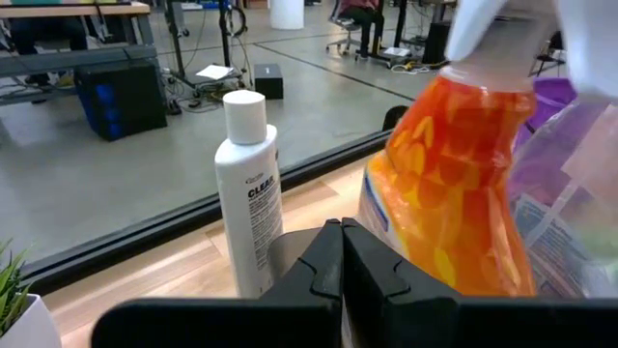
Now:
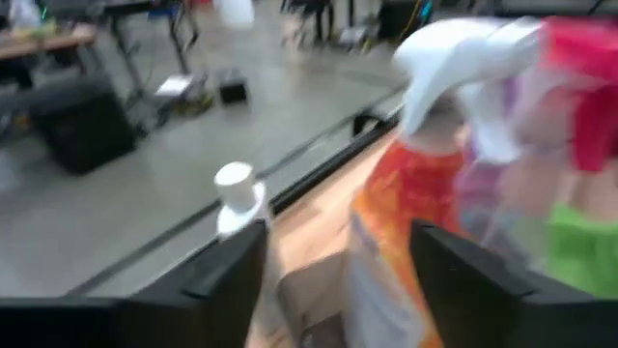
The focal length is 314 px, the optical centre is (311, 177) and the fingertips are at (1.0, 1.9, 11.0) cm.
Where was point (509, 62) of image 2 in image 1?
out of view
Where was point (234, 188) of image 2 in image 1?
[242, 114]
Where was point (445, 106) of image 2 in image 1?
[522, 15]
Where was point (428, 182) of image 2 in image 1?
[475, 130]
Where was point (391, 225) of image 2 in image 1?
[413, 190]
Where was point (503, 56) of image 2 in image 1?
out of view
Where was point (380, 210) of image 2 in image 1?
[401, 170]
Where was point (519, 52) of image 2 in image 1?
out of view
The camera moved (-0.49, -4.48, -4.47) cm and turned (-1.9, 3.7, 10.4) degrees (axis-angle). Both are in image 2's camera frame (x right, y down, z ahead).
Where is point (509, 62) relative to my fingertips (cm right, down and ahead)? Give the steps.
Same point in image 1: out of view, so can't triangulate
Estimated depth ≈ 15.5 cm
Right of the camera = (x - centre x) · depth / focal length = (509 - 311) · 15.5 / 314 = 9.8 cm
Down from the camera = (y - centre y) · depth / focal length = (62 - 177) · 15.5 / 314 = -5.7 cm
Offset = (right, down, depth) - fingertips = (9.8, -5.7, 15.5) - (1.0, 1.9, 11.0) = (8.8, -7.6, 4.5) cm
Between the fingers? no
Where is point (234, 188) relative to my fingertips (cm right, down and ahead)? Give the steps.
Same point in image 1: (242, 114)
Lens distortion: small
With the camera's turn undone = (242, 114) rotated by (1.9, -3.7, -10.4) degrees = (208, 118)
Parallax in y = 118 - 188 = -70 px
Pixels from centre = 118 - 177 = -59 px
Depth = (focal length · move down - pixels from centre · move ahead) / parallax = (314 · (-4.48) - (-59) · (-4.47)) / (-70) = (-1406.72 - 263.73) / (-70) = -1670.45 / (-70) = 23.9 cm
Right of the camera = (x - centre x) · depth / focal length = (234 - 311) · 23.9 / 314 = -5.9 cm
Down from the camera = (y - centre y) · depth / focal length = (188 - 177) · 23.9 / 314 = 0.8 cm
Offset = (right, down, depth) - fingertips = (-5.9, 0.8, 23.9) - (1.0, 1.9, 11.0) = (-6.9, -1.1, 12.9) cm
Between the fingers? no
